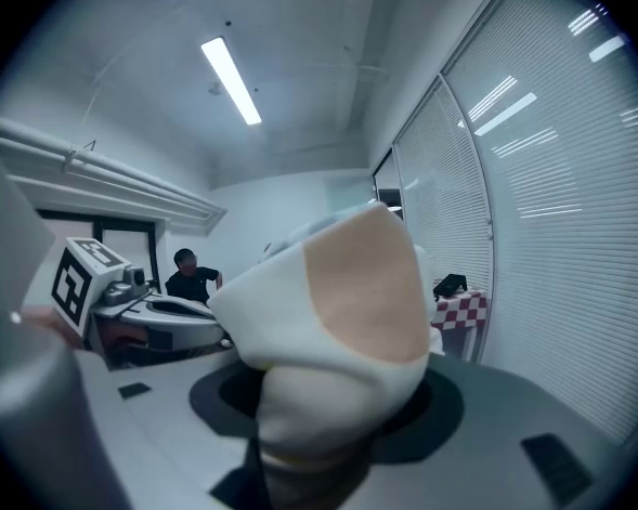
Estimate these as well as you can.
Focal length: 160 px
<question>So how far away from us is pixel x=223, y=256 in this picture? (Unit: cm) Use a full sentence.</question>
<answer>The distance between the lens and pixel x=223, y=256 is 280.2 centimetres.</answer>
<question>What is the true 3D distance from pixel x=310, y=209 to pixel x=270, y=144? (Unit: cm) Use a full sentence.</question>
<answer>Measured in 3D, the distance from pixel x=310, y=209 to pixel x=270, y=144 is 158.8 centimetres.</answer>
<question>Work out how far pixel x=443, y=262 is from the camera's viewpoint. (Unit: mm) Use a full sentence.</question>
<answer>Pixel x=443, y=262 is at a depth of 1199 millimetres.</answer>
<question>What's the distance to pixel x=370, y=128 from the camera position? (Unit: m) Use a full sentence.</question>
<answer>In camera coordinates, pixel x=370, y=128 has a depth of 2.260 metres.</answer>
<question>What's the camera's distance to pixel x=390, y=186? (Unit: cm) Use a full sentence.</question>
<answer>In this image, the depth of pixel x=390, y=186 is roughly 260.1 centimetres.</answer>
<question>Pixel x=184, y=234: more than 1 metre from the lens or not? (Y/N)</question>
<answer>Y.</answer>
